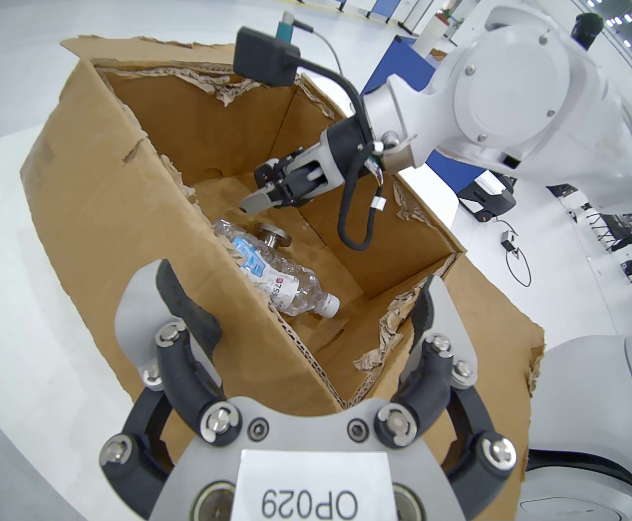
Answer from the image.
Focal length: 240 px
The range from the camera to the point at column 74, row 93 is 0.152 m.
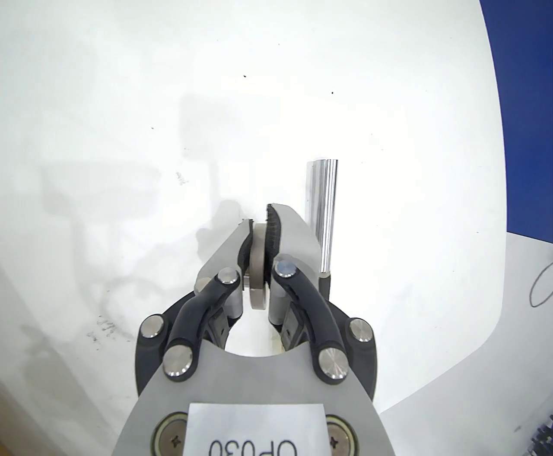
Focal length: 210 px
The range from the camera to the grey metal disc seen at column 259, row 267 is 0.100 m.
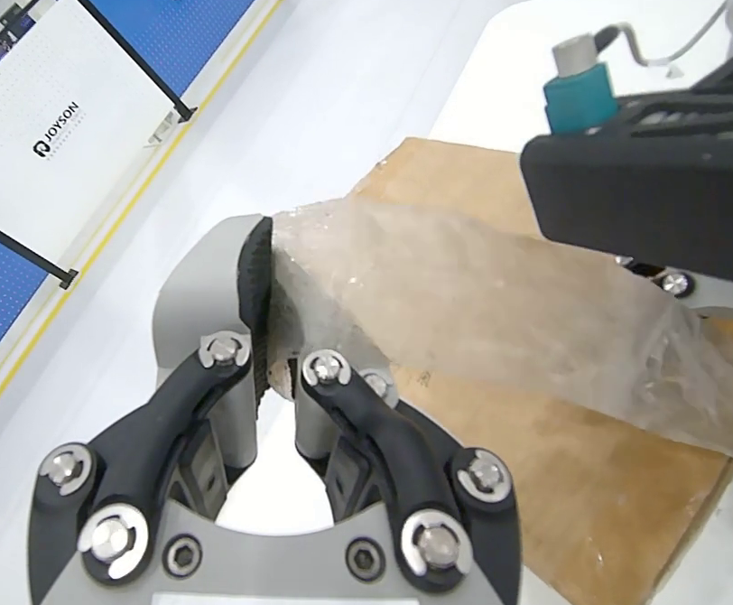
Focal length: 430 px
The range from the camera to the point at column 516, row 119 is 0.606 m.
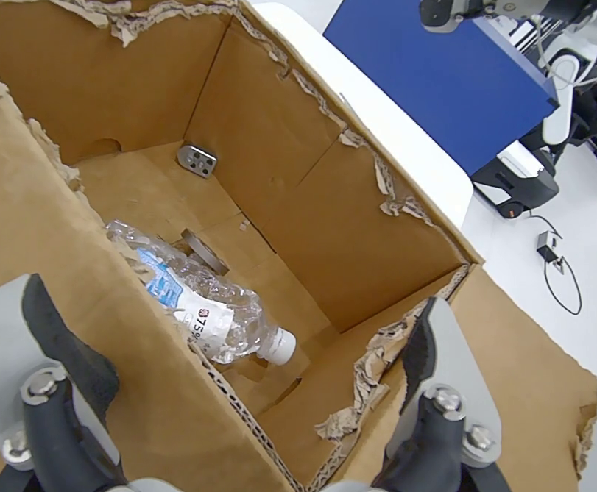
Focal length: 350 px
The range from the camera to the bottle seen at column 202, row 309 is 0.248 m.
